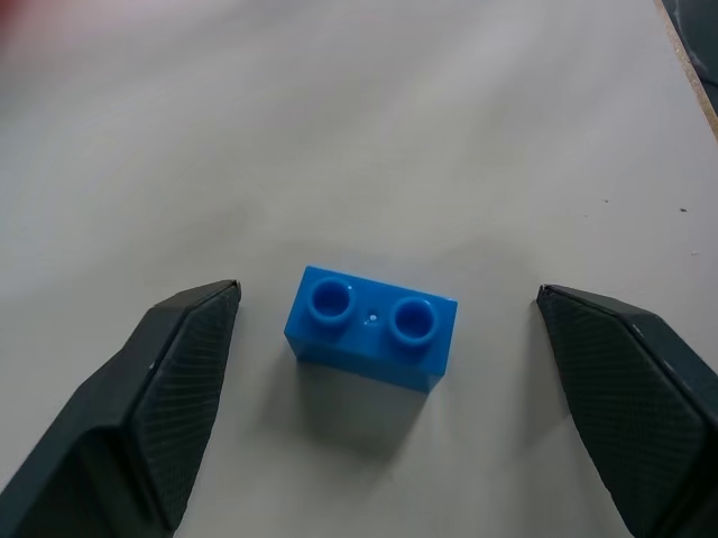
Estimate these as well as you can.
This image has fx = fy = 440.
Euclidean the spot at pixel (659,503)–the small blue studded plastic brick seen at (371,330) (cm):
5.1
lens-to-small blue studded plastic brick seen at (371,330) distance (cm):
8.2
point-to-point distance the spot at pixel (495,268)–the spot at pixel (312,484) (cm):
6.3
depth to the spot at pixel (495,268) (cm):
10.6
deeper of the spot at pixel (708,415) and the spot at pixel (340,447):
spot at pixel (340,447)
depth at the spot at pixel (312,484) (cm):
8.7
